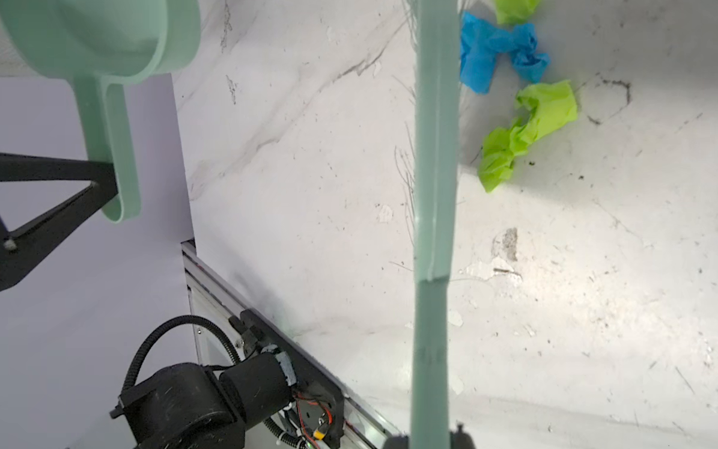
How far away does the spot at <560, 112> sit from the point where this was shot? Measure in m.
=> 0.175 meters
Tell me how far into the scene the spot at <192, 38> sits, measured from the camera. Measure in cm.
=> 22.9 centimeters
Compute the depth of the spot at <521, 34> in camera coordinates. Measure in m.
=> 0.184 meters
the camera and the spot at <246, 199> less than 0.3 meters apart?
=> no
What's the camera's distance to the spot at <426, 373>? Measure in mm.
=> 83 millimeters
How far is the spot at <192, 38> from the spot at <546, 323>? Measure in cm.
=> 23.6 centimeters
